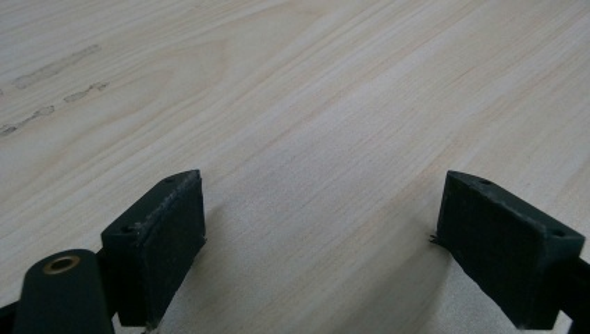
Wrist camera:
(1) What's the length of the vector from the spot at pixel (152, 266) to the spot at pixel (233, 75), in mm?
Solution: 98 mm
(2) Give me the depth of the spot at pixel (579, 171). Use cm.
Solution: 11.6 cm
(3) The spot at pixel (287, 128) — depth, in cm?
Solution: 12.5 cm
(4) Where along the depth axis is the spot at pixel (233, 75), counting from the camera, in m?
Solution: 0.139 m
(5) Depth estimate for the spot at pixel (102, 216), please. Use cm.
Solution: 10.7 cm
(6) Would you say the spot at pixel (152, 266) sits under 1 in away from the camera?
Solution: no
